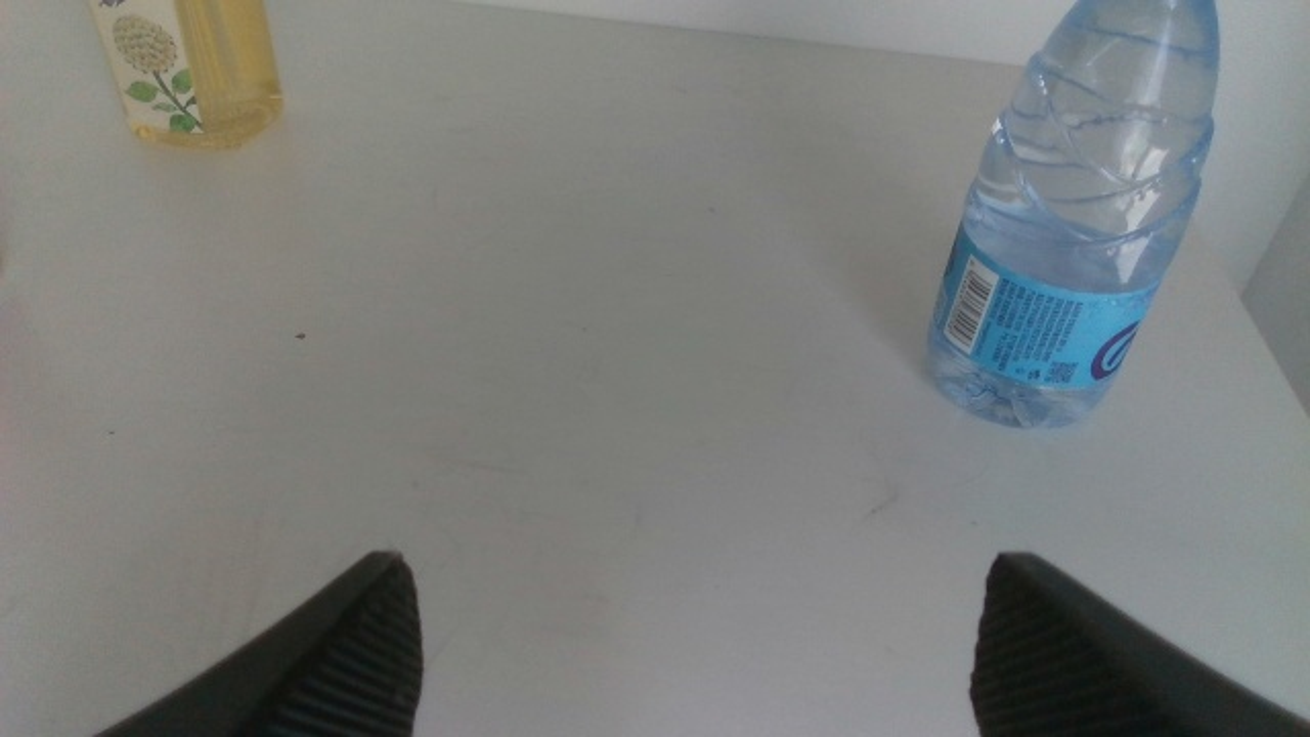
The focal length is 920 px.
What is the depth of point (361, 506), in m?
0.272
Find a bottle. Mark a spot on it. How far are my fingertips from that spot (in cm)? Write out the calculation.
Where the fingertips would meet: at (706, 614), depth ≈ 11.9 cm
Bottle: at (1085, 191), depth ≈ 26.5 cm
Forward = object depth − fingertip depth = 26.5 − 11.9 = 14.6 cm
Right of the fingertips ≈ 11.6 cm
Down from the fingertips ≈ -8.2 cm
Straight-line distance = √(forward² + right² + down²) = √(14.6² + 11.6² + (-8.2)²) = 20.4 cm
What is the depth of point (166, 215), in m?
0.383
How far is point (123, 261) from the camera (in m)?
0.356
